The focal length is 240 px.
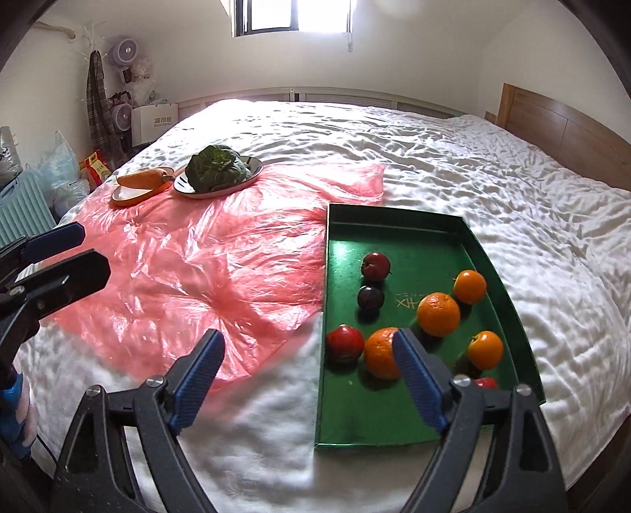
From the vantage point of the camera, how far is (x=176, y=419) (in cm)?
5.8

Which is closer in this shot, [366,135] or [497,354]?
[497,354]

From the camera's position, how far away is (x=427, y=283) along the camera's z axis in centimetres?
26.8

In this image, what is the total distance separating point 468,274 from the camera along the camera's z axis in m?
0.228

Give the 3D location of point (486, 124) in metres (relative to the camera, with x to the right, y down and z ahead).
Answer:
(1.044, -0.821, 0.955)

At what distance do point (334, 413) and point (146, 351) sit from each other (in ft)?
0.580

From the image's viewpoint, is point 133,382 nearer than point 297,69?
Yes

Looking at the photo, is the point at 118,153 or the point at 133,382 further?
the point at 118,153

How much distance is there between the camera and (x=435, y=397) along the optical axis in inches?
2.56

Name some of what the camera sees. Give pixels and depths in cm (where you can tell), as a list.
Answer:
- white-quilted bed [532, 221]
- shallow green rectangular tray [402, 430]: 15.1 cm
- crinkled pink plastic sheet [205, 268]: 26.2 cm

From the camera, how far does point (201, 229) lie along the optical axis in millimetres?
318

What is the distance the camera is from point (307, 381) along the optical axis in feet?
0.598

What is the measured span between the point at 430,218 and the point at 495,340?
0.220 metres

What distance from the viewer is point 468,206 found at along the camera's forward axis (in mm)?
397

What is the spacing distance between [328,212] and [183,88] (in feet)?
7.290

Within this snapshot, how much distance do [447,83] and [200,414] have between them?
2392 millimetres

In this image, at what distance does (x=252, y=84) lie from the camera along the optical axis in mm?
1562

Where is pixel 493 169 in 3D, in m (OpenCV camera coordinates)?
(0.618, -0.319, 0.591)
